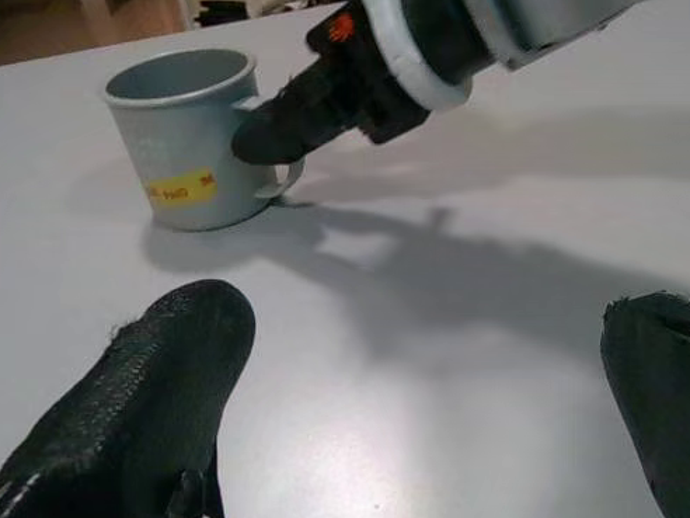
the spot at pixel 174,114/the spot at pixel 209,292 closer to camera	the spot at pixel 209,292
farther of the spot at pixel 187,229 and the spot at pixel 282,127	the spot at pixel 187,229
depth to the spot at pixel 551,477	18.8 centimetres
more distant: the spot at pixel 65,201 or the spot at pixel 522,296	the spot at pixel 65,201
